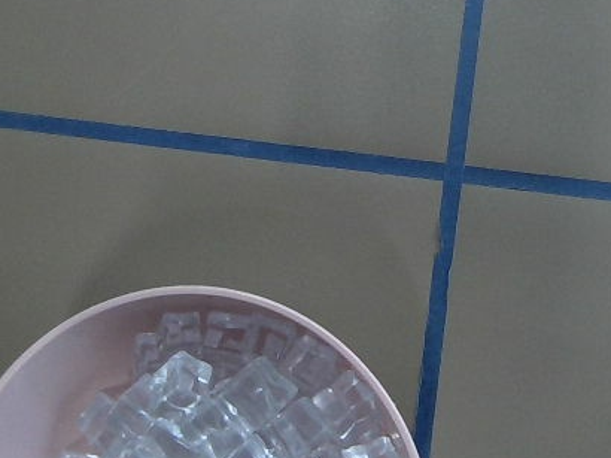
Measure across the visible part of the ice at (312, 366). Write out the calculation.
Actual size ≈ 2.3 cm
Edge pixels: (290, 351), (331, 380)
Apparent size = √((331 − 290)² + (380 − 351)²) = 50 px
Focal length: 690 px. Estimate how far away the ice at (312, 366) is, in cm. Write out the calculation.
Depth = focal length × actual size / apparent size = 690 × 2.3 / 50 = 31.7 cm
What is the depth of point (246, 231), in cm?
38.6
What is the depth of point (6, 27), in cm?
40.7
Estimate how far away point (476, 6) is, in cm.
39.2
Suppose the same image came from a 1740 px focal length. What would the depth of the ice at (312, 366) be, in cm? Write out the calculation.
Depth = focal length × actual size / apparent size = 1740 × 2.3 / 50 = 80.0 cm
